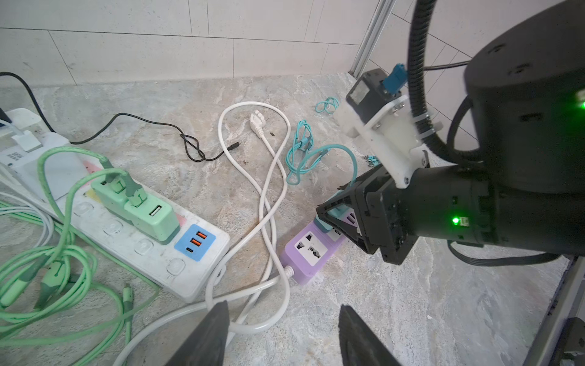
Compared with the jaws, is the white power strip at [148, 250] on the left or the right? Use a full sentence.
To bring the tool in line with the white power strip at [148, 250], nudge it left.
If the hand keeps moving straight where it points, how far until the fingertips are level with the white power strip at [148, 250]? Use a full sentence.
Counting only the direction the gripper points, the white power strip at [148, 250] is ahead of the jaw tips by 4.5 in.
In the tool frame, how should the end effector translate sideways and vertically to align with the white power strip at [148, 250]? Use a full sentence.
In the end effector's frame, pointing the fingers straight at the white power strip at [148, 250] calls for a shift of 5.6 in to the left and 2.5 in down.
